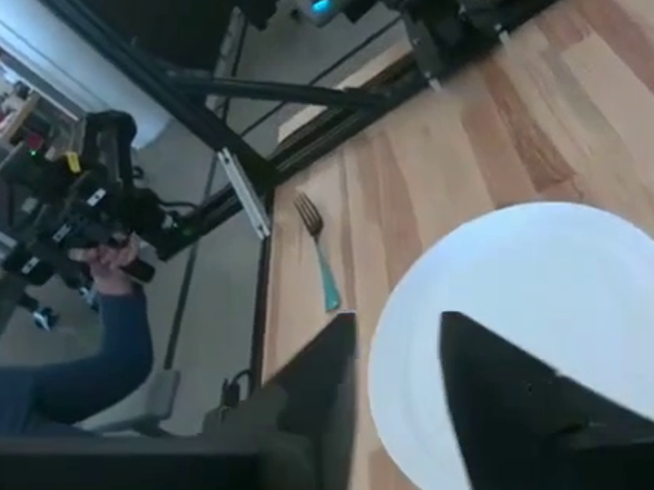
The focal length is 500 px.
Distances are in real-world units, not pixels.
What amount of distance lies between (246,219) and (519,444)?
0.797 m

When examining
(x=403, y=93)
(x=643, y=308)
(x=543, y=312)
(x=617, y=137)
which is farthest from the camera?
(x=403, y=93)

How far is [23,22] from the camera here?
363.4 centimetres

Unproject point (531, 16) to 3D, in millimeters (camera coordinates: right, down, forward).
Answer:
(267, -299, 640)

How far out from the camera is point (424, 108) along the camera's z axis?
683 mm

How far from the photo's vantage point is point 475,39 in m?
0.657

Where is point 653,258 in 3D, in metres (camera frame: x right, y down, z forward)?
(0.241, 0.010, 0.357)

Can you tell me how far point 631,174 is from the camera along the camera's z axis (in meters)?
0.422

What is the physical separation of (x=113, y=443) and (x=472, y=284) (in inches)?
17.90

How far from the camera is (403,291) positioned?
495mm

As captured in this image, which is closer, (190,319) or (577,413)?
(577,413)

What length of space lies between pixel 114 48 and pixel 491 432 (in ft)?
2.312

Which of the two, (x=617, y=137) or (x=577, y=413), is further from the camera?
(x=617, y=137)

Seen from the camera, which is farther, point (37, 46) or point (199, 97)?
point (37, 46)

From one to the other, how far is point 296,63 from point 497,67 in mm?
2769

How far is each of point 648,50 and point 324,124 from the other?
45.9 cm

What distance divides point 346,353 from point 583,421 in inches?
1.48

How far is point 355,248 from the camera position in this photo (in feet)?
2.009

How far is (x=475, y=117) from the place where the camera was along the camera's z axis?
23.66 inches

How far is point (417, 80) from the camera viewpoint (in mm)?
705

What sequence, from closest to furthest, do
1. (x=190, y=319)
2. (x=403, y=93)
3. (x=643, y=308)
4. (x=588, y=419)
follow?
(x=588, y=419), (x=643, y=308), (x=403, y=93), (x=190, y=319)

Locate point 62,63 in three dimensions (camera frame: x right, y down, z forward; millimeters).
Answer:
(-1962, -1348, 3809)

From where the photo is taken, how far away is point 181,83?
700 mm
